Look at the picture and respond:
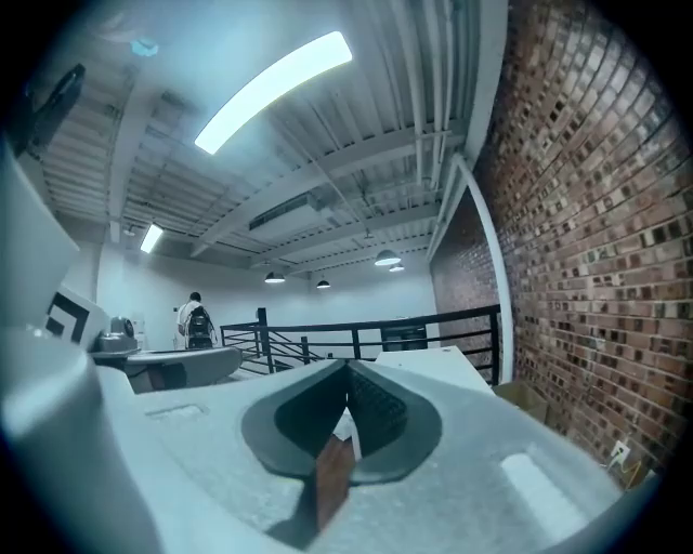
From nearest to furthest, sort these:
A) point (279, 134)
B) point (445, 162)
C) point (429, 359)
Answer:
point (429, 359), point (279, 134), point (445, 162)

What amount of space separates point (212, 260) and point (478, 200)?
5650 mm

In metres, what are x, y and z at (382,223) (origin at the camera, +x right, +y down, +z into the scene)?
(0.747, -1.196, 3.384)

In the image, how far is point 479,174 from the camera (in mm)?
1225

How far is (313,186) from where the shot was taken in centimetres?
189.8

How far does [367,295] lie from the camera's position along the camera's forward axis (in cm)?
616.2

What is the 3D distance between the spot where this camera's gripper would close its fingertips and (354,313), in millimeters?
6273

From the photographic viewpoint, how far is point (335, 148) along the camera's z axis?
167.9 cm

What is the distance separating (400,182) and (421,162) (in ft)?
2.390

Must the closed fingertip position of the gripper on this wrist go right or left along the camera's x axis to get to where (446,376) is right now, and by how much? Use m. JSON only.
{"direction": "right", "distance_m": 0.514}

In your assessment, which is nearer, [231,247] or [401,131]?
[401,131]

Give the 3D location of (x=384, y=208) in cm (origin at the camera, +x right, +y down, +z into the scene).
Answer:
(76.0, -145.9, 318.1)

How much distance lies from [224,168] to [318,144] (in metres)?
1.251

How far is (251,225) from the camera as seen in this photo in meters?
2.731

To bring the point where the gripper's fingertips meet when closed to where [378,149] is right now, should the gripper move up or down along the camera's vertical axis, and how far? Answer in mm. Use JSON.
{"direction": "up", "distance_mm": 1455}

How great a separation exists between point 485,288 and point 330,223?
10.249 feet

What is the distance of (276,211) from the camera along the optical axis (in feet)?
8.232

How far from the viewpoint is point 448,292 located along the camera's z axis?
3688 millimetres

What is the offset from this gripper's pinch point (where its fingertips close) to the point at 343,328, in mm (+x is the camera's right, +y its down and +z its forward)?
(-41, 502, 1677)

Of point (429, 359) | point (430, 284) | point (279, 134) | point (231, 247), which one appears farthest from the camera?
point (430, 284)

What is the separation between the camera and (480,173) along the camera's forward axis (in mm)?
1204

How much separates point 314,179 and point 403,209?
217.7 cm

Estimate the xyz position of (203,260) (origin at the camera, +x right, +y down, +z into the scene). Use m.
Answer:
(-3.935, -0.507, 3.578)

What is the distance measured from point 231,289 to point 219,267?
0.727 metres

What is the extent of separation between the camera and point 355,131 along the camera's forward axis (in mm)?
1462

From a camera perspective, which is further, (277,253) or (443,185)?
(277,253)

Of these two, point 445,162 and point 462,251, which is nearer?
point 445,162
